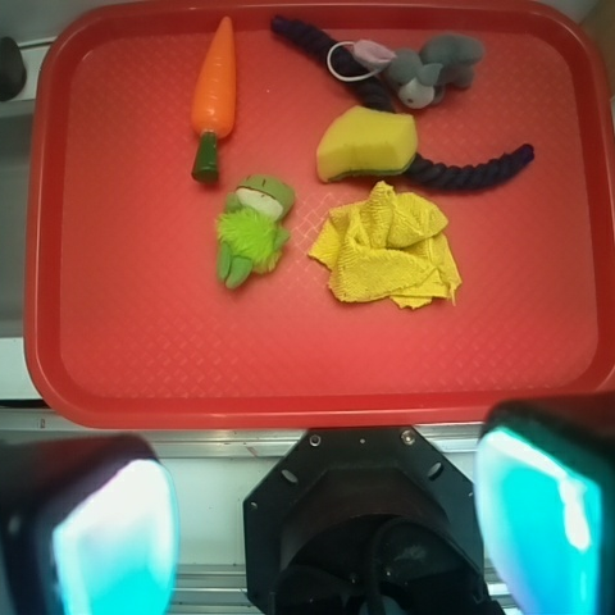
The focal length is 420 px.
- Which side of the pale-yellow sponge block at column 365, row 142, left or right as the camera sees it, would you poke so that it slides closer to the green plush toy?
Options: left | right
- right
- A lid slides in horizontally and hides the green plush toy only after hiding the pale-yellow sponge block at column 365, row 142. From which side of the image does it enter: left or right?
Options: left | right
- right
- Mirror this picture across its vertical midline: is the toy carrot now right or left of centre?
Options: right | left
- right
- If a level laser beam moves upward across the image from its bottom, which of the toy carrot or the green plush toy does it cross first?
Options: the toy carrot | the green plush toy
- the green plush toy
